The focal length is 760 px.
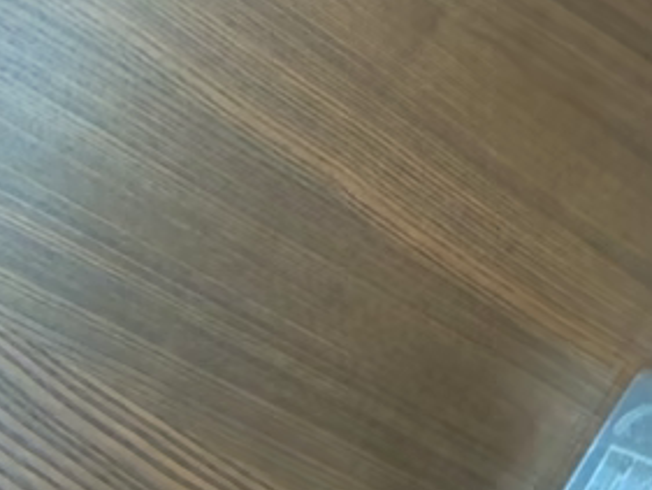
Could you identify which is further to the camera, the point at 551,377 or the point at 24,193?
the point at 551,377

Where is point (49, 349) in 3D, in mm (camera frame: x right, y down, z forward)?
(-114, 43, 315)

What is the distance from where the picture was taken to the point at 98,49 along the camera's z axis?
1.048 ft

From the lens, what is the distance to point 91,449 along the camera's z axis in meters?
0.318

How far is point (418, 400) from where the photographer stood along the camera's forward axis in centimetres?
33.9

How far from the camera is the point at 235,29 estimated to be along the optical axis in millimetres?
328

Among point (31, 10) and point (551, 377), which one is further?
point (551, 377)

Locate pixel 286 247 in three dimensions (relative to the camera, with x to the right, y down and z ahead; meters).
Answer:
(-0.017, 0.001, 0.331)

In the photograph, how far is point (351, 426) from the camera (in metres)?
0.335

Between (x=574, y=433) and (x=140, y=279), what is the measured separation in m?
0.211

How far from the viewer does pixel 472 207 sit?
0.344m

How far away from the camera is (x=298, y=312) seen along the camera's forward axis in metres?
0.331

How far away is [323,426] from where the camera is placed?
0.333 metres

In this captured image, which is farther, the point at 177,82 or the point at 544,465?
the point at 544,465

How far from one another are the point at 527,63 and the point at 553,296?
4.30 inches

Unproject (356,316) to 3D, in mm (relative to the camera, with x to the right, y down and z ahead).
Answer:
(14, 32, 335)

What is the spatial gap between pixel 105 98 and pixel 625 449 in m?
0.267

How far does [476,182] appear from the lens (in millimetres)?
344

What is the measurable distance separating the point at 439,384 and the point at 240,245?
11.0cm

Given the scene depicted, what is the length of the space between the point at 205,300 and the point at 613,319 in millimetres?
191

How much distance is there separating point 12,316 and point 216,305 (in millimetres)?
83
